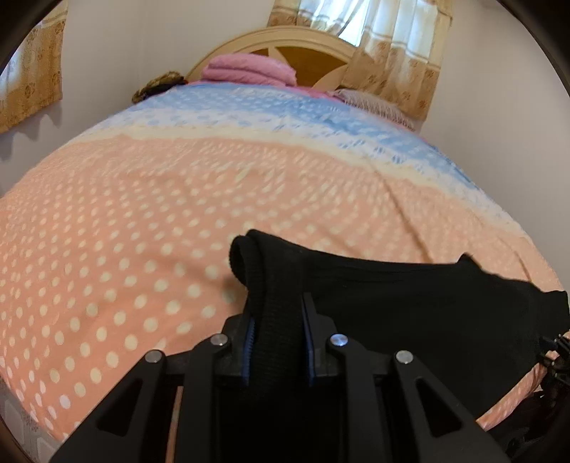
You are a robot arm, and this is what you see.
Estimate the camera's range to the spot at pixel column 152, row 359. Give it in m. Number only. 0.060
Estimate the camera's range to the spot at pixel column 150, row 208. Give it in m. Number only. 0.183
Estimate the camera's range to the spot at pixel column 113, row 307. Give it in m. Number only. 0.113
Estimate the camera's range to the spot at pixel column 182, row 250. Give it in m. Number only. 0.158
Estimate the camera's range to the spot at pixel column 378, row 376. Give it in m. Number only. 0.061
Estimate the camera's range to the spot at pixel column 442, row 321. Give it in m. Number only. 0.131
